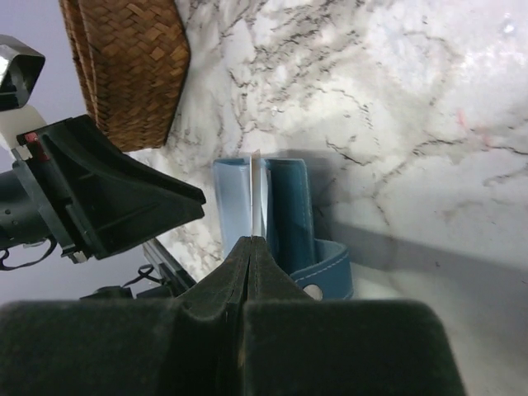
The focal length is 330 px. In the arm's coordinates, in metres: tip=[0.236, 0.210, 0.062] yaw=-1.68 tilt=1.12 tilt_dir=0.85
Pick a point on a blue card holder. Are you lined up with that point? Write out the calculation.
Blue card holder: at (299, 247)
Going straight down, the gripper lands at: (334, 220)
Offset right in the picture ≈ -0.013 m
Offset up in the picture ≈ -0.019 m
Picture right, in the arm's axes = (cos(yaw), sin(yaw)) = (cos(-1.68), sin(-1.68)) = (-0.109, -0.994)
Picture up, in the arm's axes = (-sin(yaw), cos(yaw)) = (0.994, -0.109)
Move = offset right × picture right + offset up × picture up = -0.013 × (-0.109, -0.994) + (-0.019) × (0.994, -0.109) = (-0.017, 0.015) m
Goal = tip + move = (0.236, 0.210) + (-0.017, 0.015) = (0.219, 0.225) m
Distance to move = √((-0.017)² + 0.015²) = 0.023 m
Lined up (within 0.02 m)? 0.023 ≥ 0.02, so no
